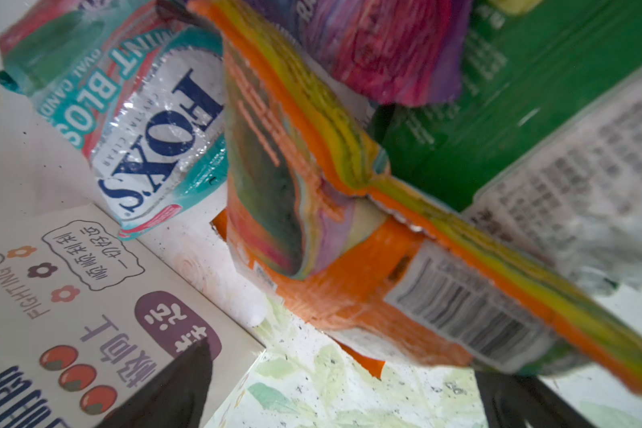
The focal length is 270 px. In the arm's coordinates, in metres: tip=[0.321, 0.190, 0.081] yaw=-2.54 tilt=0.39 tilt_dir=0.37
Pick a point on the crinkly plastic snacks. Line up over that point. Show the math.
Crinkly plastic snacks: at (160, 113)
Going straight down, the gripper lands at: (386, 247)
Gap right in the picture ≈ -0.096 m
Gap up in the picture ≈ 0.071 m
Picture right, in the arm's axes = (cos(yaw), sin(yaw)) = (cos(-2.54), sin(-2.54)) = (-0.824, -0.566)
Picture up, in the arm's axes = (-sin(yaw), cos(yaw)) = (0.566, -0.824)
Move = gap right × picture right + gap up × picture up = -0.096 × (-0.824, -0.566) + 0.071 × (0.566, -0.824) = (0.119, -0.004) m
New position = tip + move = (0.321, 0.190) + (0.119, -0.004) = (0.440, 0.186) m
Distance to move = √(0.119² + (-0.004)²) = 0.119 m
Lined up before the move (within 0.02 m)? 0.119 ≥ 0.02, so no
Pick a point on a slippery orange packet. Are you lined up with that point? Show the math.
Slippery orange packet: at (341, 280)
Going straight down, the gripper lands at: (386, 247)
Gap right in the picture ≈ 0.006 m (as if seen from straight overhead; perspective puts the point's pixel left of the landing spot)
Gap up in the picture ≈ 0.040 m (as if seen from straight overhead; perspective puts the point's pixel below the landing spot)
Picture right, in the arm's axes = (cos(yaw), sin(yaw)) = (cos(-2.54), sin(-2.54)) = (-0.824, -0.566)
Picture up, in the arm's axes = (-sin(yaw), cos(yaw)) = (0.566, -0.824)
Move = gap right × picture right + gap up × picture up = 0.006 × (-0.824, -0.566) + 0.040 × (0.566, -0.824) = (0.018, -0.036) m
New position = tip + move = (0.321, 0.190) + (0.018, -0.036) = (0.339, 0.154) m
Distance to move = √(0.018² + (-0.036)²) = 0.040 m
Lined up (within 0.02 m)? 0.040 ≥ 0.02, so no
